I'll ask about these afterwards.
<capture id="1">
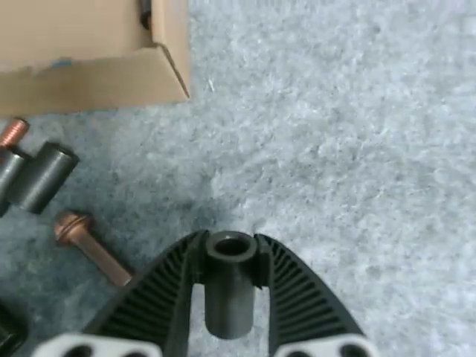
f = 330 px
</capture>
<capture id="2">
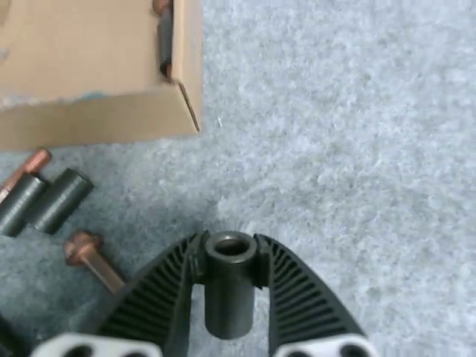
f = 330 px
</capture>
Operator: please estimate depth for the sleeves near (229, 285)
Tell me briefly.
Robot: The sleeves near (229, 285) sit about 0.113 meters away.
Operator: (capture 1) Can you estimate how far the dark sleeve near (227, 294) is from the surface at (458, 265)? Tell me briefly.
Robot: I'd say 0.111 meters.
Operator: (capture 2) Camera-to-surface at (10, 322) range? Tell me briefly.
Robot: Approximately 0.170 meters.
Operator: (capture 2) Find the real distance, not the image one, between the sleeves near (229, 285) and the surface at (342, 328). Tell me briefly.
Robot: Best guess: 0.043 meters.
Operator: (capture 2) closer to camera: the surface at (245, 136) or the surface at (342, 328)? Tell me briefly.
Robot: The surface at (342, 328) is closer to the camera.
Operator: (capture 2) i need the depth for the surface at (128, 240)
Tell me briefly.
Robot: About 0.181 meters from the camera.
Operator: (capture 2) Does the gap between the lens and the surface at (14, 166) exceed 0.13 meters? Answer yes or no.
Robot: yes
